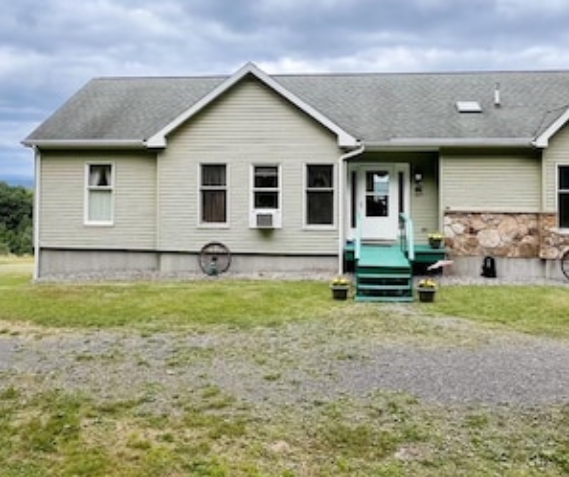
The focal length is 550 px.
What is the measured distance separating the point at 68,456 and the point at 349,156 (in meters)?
9.95

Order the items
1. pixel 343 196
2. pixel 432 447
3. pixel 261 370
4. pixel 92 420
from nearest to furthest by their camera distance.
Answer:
pixel 432 447
pixel 92 420
pixel 261 370
pixel 343 196

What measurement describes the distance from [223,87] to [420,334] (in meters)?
8.38

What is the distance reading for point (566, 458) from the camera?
15.7ft

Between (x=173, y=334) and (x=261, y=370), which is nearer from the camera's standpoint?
(x=261, y=370)

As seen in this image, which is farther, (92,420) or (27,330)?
(27,330)

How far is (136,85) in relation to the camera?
1821 cm

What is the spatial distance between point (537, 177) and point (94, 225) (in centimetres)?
1183

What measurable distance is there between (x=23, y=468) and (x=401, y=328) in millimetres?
5777

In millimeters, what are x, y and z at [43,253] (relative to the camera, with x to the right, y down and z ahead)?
(-6270, 203, 16430)

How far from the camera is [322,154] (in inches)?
555

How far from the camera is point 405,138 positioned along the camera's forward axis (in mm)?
14151

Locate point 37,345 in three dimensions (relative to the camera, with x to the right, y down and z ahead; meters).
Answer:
(-3.46, 1.43, 9.14)

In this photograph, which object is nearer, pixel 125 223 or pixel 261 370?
pixel 261 370

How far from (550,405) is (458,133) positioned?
31.0 feet

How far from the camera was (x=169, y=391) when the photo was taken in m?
6.93

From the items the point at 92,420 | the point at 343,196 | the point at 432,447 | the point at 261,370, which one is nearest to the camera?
the point at 432,447

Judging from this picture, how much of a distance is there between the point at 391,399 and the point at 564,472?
2082mm

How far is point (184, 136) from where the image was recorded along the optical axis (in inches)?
585

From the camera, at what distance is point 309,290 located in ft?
41.9

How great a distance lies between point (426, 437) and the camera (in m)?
5.37

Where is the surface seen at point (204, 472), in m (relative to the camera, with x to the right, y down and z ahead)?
(-0.58, 1.80, 4.99)

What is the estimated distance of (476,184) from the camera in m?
13.9
